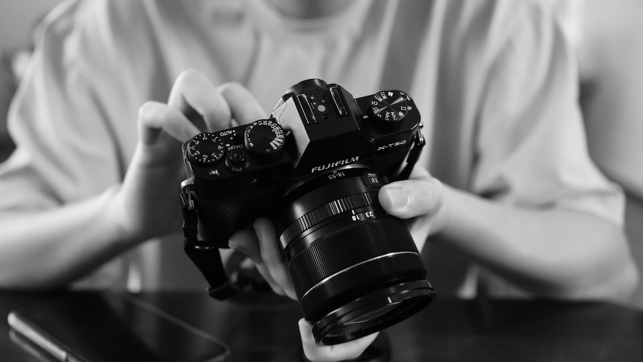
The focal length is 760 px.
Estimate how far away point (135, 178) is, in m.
0.477
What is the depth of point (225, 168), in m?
0.368
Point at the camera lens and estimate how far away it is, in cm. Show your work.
Location: (350, 257)
Endpoints: (315, 175), (380, 329)
Span in the image = √((380 - 315)² + (329 - 175)²) = 167 px
Real span ≈ 8.0 cm
Distance = focal length × real span / span in the image = 760 × 8.0 / 167 = 36.4 cm
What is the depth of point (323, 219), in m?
0.372
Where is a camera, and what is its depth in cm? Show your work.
Location: (316, 204)
Endpoints: (249, 125), (411, 314)
Span in the image = √((411 - 249)² + (314 - 125)²) = 249 px
Real span ≈ 12.2 cm
Distance = focal length × real span / span in the image = 760 × 12.2 / 249 = 37.2 cm
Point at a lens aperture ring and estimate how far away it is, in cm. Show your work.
Location: (327, 215)
Endpoints: (279, 236), (377, 192)
Span in the image = √((377 - 279)² + (236 - 192)²) = 107 px
Real span ≈ 5.3 cm
Distance = focal length × real span / span in the image = 760 × 5.3 / 107 = 37.6 cm
